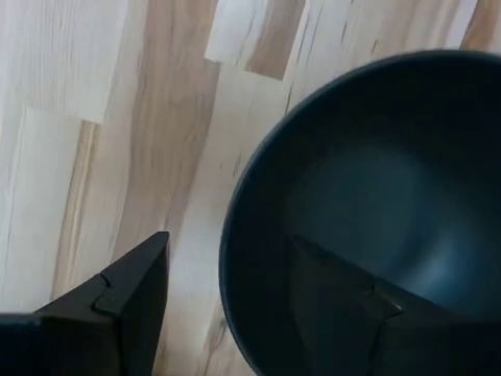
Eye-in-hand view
Q1. The black bowl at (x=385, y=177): how do the jaws need to move on all three axes to get there, in centimeters? Format: JSON Use signs: + is right and down and forward.
A1. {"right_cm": 8.3, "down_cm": -0.4, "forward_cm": 6.7}

